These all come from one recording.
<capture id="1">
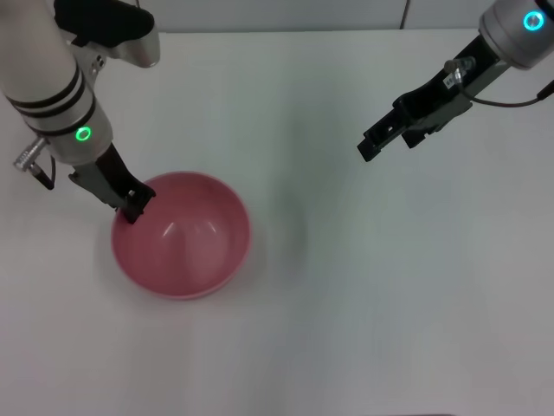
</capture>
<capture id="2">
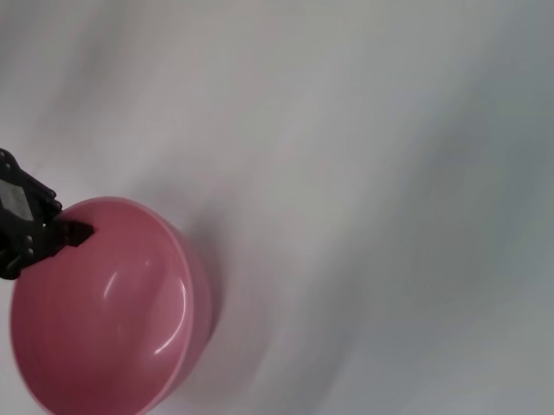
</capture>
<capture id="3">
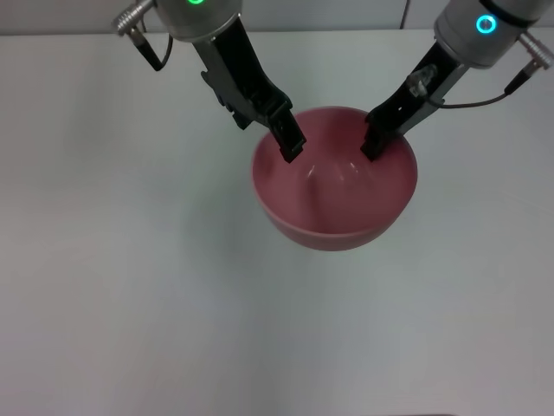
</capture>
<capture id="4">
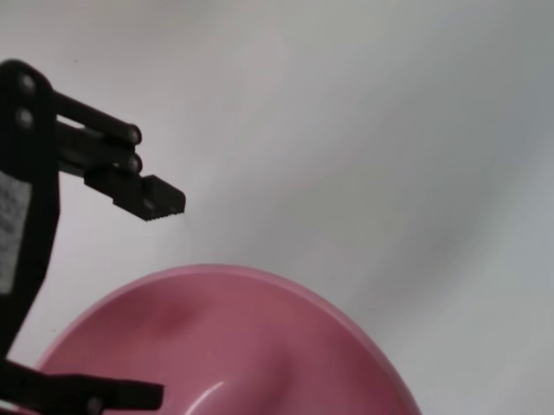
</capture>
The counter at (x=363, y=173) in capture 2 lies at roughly 0.156 m from the camera.
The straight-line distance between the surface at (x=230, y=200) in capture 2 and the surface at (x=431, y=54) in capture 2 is 0.073 m.
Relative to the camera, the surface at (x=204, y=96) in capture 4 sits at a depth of 0.169 m.
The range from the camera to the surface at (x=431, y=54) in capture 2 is 0.156 m.
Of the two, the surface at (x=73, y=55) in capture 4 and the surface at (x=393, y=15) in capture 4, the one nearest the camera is the surface at (x=393, y=15) in capture 4.
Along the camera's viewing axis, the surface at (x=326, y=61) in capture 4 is 0.160 m out.
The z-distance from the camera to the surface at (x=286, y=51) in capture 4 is 0.163 m.
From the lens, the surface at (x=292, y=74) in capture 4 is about 0.162 m away.
